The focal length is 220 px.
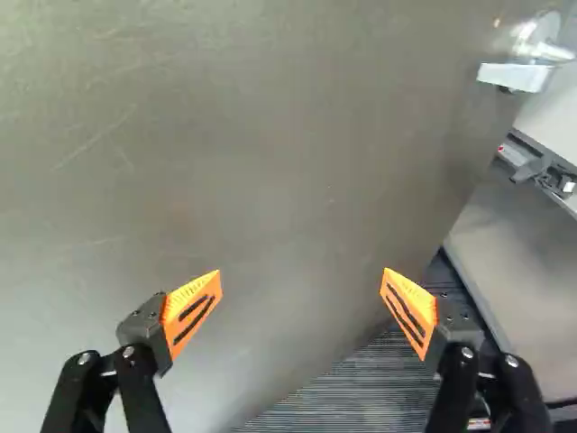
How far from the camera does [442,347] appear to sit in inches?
4.33

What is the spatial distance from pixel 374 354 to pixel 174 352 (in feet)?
3.223

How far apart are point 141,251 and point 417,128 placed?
0.971 feet

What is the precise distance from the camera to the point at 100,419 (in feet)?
0.302

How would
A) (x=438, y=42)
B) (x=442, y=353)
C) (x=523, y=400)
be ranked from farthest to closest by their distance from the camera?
(x=438, y=42)
(x=442, y=353)
(x=523, y=400)

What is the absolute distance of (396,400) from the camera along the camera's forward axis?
799 mm

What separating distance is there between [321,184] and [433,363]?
0.167m

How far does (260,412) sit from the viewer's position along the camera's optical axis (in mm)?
789

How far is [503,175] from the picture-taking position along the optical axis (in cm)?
92.7

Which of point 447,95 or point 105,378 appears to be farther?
point 447,95

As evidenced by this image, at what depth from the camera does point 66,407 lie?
0.078 m

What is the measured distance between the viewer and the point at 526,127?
2.222 feet

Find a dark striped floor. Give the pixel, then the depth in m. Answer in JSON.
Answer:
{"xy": [361, 397], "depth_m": 0.807}

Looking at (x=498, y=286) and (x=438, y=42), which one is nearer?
(x=438, y=42)

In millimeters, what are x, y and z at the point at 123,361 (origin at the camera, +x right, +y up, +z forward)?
(-81, -63, 98)

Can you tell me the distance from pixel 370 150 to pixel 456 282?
48.67 inches

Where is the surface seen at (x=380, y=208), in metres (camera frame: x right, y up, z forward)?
(0.116, 0.023, 0.301)

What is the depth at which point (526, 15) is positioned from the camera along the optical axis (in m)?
0.190
